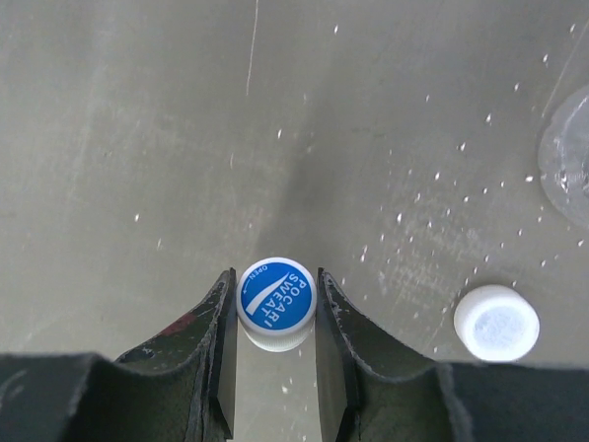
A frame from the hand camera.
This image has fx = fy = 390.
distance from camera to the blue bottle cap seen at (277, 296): 0.129 metres
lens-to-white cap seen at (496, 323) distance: 0.165 metres
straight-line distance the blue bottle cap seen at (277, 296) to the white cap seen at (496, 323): 0.101 metres
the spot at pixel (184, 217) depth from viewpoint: 0.181 metres
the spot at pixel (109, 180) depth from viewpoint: 0.181 metres
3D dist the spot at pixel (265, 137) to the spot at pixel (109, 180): 0.078 metres
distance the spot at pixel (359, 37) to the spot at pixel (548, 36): 0.073 metres
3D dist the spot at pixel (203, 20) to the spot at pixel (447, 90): 0.106 metres
